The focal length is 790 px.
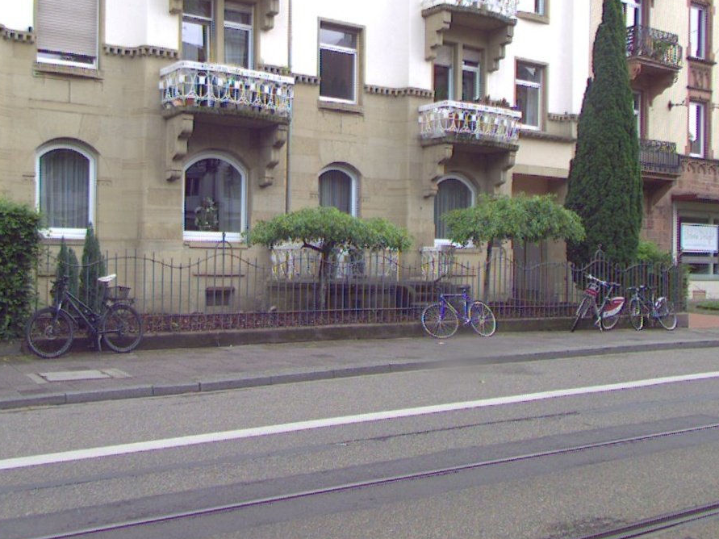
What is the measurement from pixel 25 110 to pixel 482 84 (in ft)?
43.9

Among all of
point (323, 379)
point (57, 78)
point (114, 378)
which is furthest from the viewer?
point (57, 78)

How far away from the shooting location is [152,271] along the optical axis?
56.9ft

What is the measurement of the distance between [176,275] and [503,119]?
1065 cm

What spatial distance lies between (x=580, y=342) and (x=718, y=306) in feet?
39.4

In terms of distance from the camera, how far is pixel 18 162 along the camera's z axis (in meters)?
15.8

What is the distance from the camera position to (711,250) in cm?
3220

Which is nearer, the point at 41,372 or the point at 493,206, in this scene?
the point at 41,372

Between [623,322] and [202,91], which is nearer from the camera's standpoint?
[202,91]

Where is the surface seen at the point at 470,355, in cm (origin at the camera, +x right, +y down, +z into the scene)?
(159, 123, 1224)

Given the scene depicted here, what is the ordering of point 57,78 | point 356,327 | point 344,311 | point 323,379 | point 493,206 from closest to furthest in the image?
1. point 323,379
2. point 356,327
3. point 344,311
4. point 57,78
5. point 493,206

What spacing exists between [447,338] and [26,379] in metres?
7.35

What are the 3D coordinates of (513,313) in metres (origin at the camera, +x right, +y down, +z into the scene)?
(2.93, 0.82, 16.17)

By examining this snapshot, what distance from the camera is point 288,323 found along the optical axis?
504 inches

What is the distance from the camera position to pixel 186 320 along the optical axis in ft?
41.5

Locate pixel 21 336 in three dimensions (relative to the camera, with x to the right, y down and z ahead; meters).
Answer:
(-4.51, 0.87, 10.12)

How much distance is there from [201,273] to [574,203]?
29.2 feet

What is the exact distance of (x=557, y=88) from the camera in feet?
87.0

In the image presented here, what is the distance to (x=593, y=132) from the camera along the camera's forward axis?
1920cm

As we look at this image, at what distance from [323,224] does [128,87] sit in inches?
227

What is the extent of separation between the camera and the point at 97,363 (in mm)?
9518

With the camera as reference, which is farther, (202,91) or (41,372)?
(202,91)

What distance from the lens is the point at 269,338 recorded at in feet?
41.2
